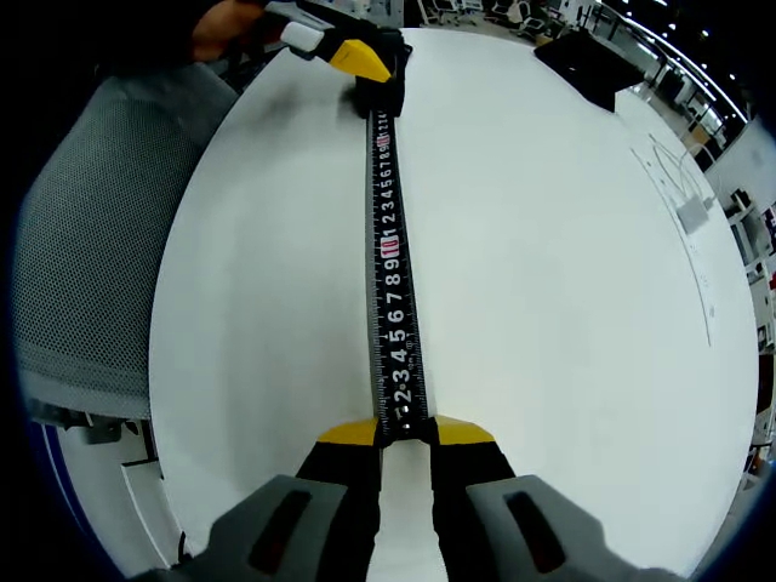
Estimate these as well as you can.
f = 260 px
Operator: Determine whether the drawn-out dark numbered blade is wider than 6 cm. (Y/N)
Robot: N
